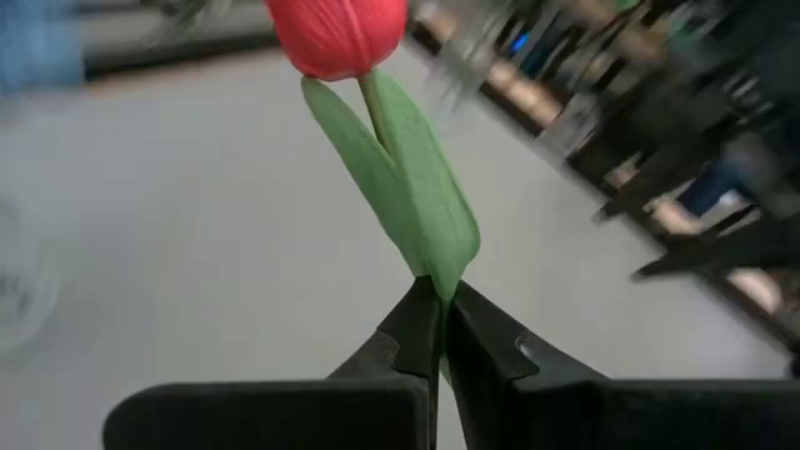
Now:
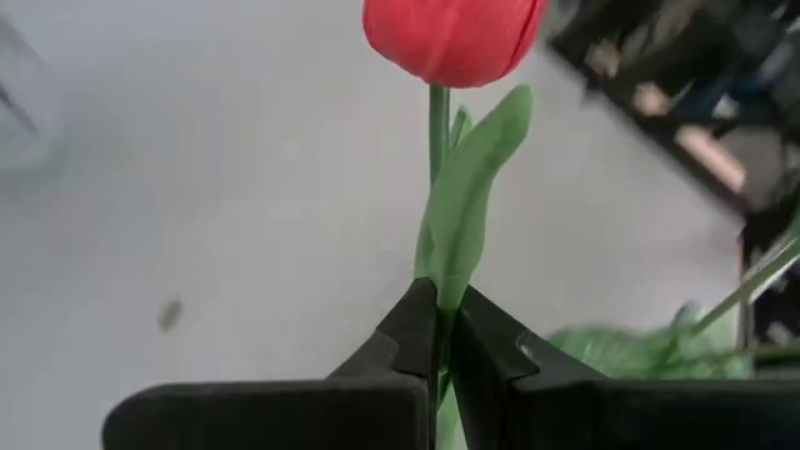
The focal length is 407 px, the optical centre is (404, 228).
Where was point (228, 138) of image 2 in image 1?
[243, 296]
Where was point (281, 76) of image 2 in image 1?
[303, 219]
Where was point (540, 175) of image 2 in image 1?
[572, 315]
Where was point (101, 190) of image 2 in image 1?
[95, 375]
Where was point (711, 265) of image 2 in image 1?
hidden
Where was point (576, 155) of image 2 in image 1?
[606, 287]
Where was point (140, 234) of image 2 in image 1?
hidden
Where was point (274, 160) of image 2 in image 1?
[291, 320]
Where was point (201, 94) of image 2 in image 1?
[219, 245]
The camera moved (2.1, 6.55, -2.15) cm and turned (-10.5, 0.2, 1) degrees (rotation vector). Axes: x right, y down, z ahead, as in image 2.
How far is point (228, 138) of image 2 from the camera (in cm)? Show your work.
In image 1: (243, 296)
Lens distortion: small
Without the rotation = (243, 296) rotated by (10.5, -0.2, -1) degrees = (244, 224)
Shift in y = 224 - 138 = 86 px
Pixels from centre = 224 - 228 = -4 px
Depth = (focal length * move down - pixels from centre * move ahead) / shift = (407 * 6.55 - (-4) * (-2.15)) / 86 = (2665.85 - 8.6) / 86 = 2657.25 / 86 = 30.9 cm
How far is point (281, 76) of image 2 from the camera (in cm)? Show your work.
In image 1: (303, 219)
Lens distortion: small
Without the rotation = (303, 219) rotated by (10.5, -0.2, -1) degrees = (299, 145)
Shift in y = 145 - 76 = 69 px
Pixels from centre = 145 - 228 = -83 px
Depth = (focal length * move down - pixels from centre * move ahead) / shift = (407 * 6.55 - (-83) * (-2.15)) / 69 = (2665.85 - 178.45) / 69 = 2487.4 / 69 = 36.0 cm
